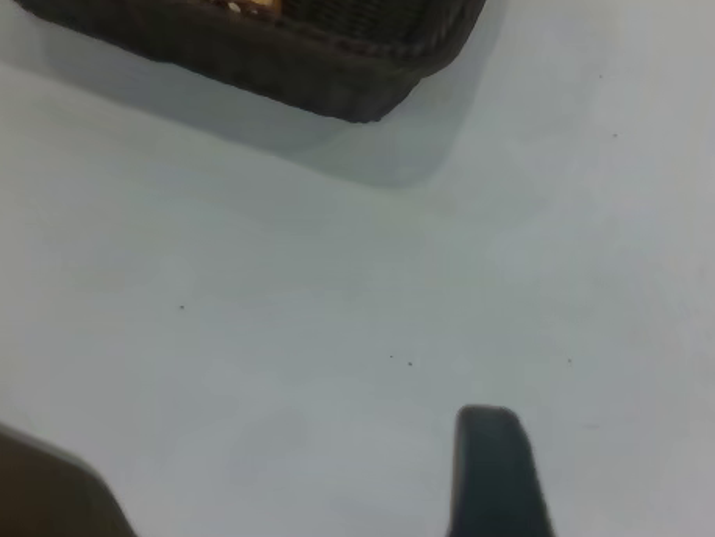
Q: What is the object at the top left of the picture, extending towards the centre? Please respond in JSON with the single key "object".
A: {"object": "basket"}
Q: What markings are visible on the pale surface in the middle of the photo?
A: Small dark specks
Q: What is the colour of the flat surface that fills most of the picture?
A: The surface is a pale greyish white.
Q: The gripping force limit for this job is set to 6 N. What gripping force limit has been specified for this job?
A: 6 N
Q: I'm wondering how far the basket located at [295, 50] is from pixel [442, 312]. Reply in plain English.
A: Just about 14.9 centimeters.
